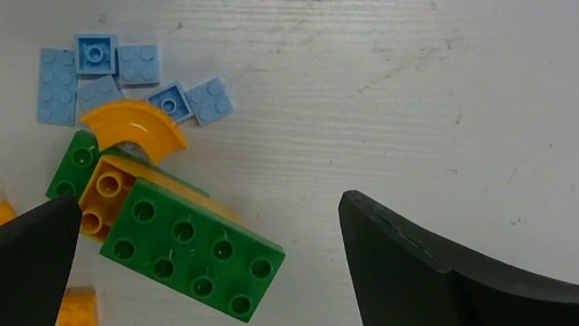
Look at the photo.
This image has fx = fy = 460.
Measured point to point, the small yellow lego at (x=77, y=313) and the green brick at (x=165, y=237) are 0.068 metres apart.
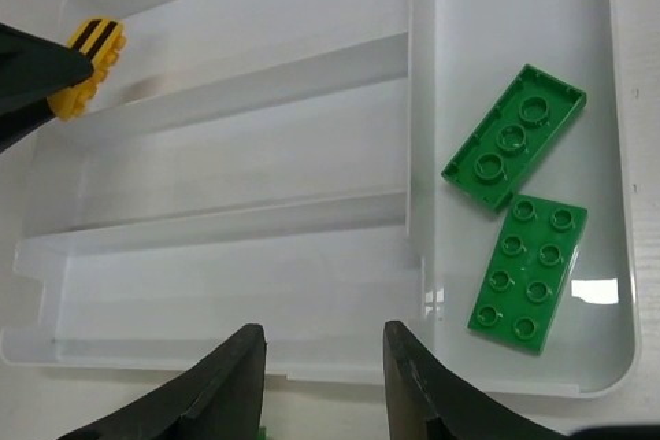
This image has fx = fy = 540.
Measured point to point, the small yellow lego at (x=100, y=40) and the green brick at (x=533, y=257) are 0.269 metres apart.
